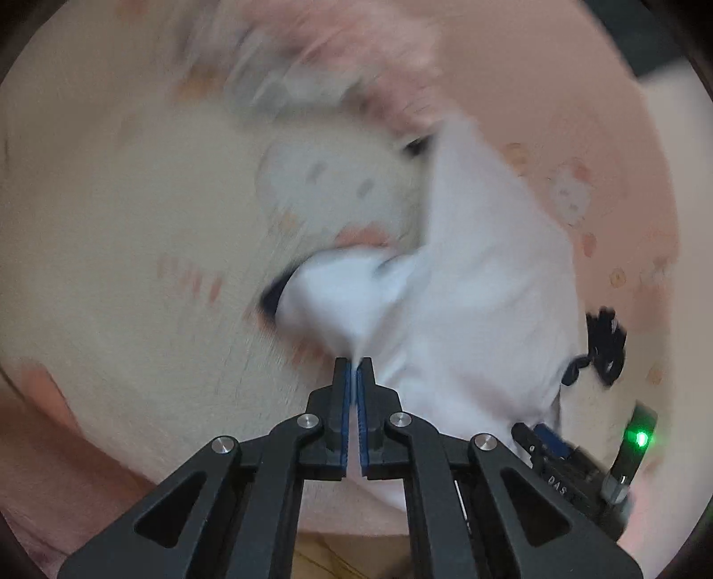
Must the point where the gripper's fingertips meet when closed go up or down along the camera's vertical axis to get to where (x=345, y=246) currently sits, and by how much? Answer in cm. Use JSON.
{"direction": "up", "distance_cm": 7.0}

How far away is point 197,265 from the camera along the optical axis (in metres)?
0.146

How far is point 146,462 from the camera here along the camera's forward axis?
0.322ft

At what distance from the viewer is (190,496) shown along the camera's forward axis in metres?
0.048

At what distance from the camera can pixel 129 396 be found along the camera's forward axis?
10.6cm

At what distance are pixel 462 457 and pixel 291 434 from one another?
51mm

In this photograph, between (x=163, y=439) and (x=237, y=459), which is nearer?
(x=237, y=459)

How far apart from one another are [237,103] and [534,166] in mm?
495

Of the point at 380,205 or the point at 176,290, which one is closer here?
the point at 176,290

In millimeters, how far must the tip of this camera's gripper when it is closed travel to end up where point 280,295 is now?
68

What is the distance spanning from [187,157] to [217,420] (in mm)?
182

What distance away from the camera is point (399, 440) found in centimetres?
7.4

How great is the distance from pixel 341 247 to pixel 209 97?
182mm

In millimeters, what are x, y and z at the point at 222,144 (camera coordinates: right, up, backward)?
(-102, 116, -171)

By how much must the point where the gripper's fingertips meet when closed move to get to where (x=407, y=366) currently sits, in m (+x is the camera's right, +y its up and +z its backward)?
(0.035, -0.011, -0.041)

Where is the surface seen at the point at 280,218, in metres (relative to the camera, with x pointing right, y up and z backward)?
(-0.052, 0.054, -0.181)

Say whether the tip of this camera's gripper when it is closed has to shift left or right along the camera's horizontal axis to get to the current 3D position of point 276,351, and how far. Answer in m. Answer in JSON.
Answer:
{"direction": "left", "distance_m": 0.046}

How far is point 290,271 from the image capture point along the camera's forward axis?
6.87 inches

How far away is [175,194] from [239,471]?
0.172 meters

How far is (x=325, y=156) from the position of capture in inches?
8.46

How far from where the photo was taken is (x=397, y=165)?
25.5 centimetres

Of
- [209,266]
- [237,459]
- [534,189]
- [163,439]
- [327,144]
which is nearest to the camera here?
[237,459]

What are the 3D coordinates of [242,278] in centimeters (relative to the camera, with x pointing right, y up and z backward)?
(-6.9, 1.0, -15.8)

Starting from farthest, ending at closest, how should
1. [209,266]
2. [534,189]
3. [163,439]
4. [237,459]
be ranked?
[534,189]
[209,266]
[163,439]
[237,459]

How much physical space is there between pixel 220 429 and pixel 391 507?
134 millimetres

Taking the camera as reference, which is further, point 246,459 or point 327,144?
point 327,144

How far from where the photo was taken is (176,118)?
154 millimetres
